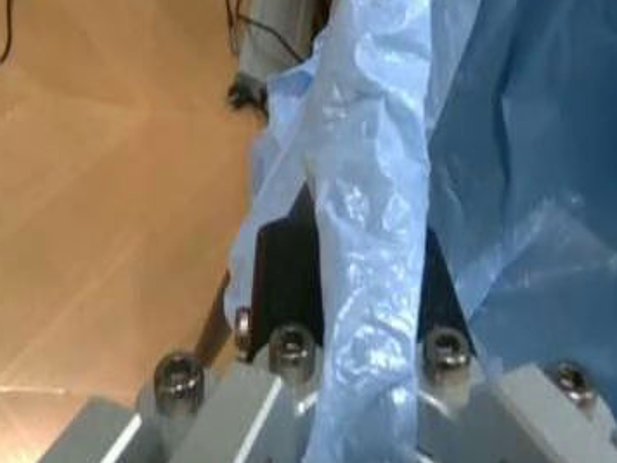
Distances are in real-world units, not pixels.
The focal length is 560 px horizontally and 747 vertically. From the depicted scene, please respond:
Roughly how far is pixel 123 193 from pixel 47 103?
0.19 metres

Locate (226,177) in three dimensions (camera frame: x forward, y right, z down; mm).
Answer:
(1051, -154, -75)

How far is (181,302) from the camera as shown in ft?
3.09

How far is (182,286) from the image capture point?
0.95 meters

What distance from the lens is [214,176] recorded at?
104.5 centimetres

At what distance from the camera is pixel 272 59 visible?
111.6 centimetres

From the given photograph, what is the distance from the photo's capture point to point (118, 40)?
107.3 cm

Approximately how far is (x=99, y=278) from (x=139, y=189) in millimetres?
142

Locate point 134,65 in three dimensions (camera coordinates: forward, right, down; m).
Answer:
(1.067, -0.335, -0.240)

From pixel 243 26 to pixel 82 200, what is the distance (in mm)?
453

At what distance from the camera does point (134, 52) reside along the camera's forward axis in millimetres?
1075

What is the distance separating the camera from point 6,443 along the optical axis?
785mm

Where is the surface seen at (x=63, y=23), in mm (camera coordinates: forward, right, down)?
(1042, -465, -295)

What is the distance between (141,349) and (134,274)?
97 mm

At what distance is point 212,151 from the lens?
1061 millimetres

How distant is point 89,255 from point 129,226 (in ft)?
0.25

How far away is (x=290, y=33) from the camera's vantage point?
1151 millimetres

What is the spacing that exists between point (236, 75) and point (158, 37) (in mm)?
169
